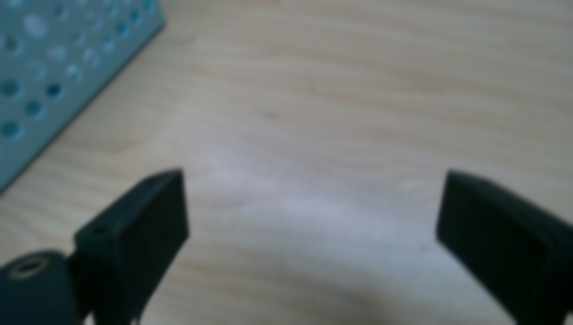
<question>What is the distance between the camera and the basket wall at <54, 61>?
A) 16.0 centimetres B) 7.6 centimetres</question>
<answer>A)</answer>
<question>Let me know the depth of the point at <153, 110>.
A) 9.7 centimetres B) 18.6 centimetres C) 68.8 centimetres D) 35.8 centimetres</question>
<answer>B)</answer>
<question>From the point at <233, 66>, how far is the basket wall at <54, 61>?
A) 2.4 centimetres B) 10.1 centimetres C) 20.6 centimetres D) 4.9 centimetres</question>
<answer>B)</answer>
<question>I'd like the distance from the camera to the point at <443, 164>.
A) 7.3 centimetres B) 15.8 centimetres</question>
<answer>B)</answer>
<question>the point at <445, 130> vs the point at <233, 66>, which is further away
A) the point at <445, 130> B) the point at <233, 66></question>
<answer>B)</answer>
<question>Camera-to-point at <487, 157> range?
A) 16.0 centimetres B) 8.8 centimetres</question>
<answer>A)</answer>
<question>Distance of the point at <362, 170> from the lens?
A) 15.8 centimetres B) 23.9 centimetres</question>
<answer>A)</answer>
